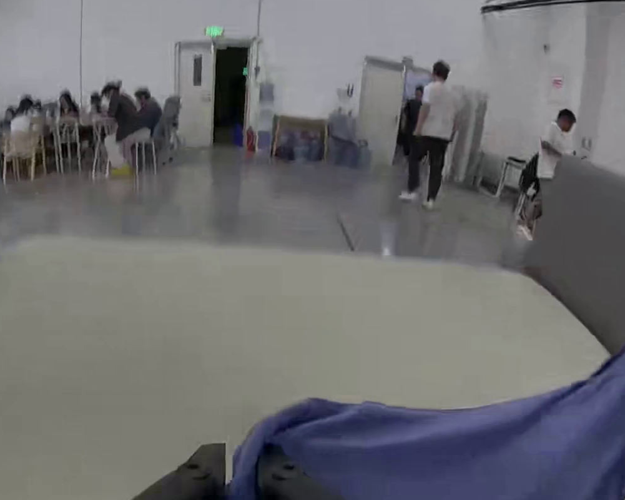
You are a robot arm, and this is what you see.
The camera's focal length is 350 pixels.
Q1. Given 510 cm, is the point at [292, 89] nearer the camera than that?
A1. Nope

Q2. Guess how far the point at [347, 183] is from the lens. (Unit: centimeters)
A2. 519.8 cm, roughly.

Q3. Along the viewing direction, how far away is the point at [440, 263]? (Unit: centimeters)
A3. Estimated at 126.9 cm.

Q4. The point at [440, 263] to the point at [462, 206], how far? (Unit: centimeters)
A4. Roughly 438.8 cm.

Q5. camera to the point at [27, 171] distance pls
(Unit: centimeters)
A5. Estimated at 399.4 cm.

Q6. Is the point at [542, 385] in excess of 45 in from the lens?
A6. Nope

